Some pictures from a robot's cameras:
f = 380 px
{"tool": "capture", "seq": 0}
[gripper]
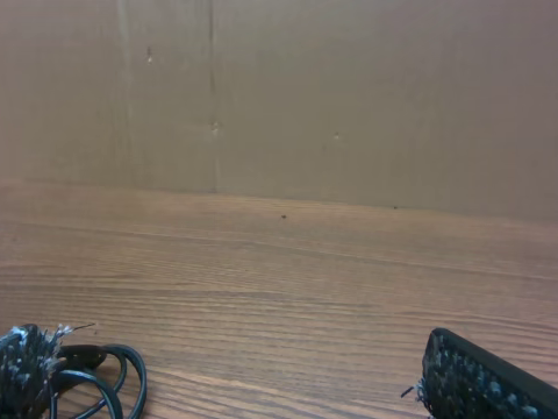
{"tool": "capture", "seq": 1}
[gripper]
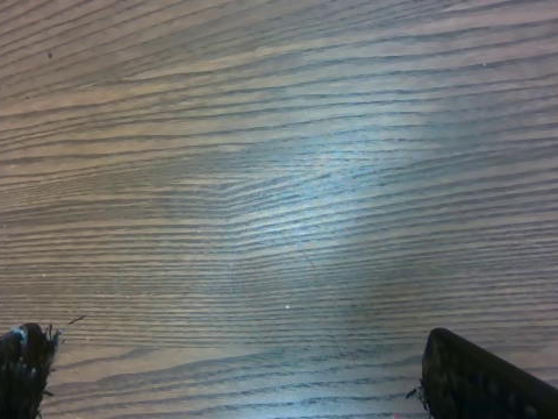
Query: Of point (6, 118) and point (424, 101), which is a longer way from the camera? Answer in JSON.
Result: {"value": "point (6, 118)"}
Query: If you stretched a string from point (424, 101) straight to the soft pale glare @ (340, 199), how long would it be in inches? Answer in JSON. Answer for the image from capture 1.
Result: {"value_in": 2.5}
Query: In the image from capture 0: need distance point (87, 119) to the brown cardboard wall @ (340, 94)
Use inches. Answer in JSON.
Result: {"value_in": 16.5}
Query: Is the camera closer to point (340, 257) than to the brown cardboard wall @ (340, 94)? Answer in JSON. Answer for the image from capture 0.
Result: {"value": true}
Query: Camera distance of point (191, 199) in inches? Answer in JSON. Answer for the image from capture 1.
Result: {"value_in": 8.4}
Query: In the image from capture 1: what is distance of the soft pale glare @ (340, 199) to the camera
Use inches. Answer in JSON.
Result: {"value_in": 7.8}
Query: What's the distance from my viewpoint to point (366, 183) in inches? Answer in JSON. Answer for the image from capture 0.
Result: {"value_in": 24.1}
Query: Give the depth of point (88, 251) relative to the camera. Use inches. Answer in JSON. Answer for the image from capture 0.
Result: {"value_in": 18.3}
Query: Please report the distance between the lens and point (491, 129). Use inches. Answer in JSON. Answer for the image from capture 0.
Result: {"value_in": 22.1}
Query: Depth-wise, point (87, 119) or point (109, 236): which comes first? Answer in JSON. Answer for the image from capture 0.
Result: {"value": "point (109, 236)"}
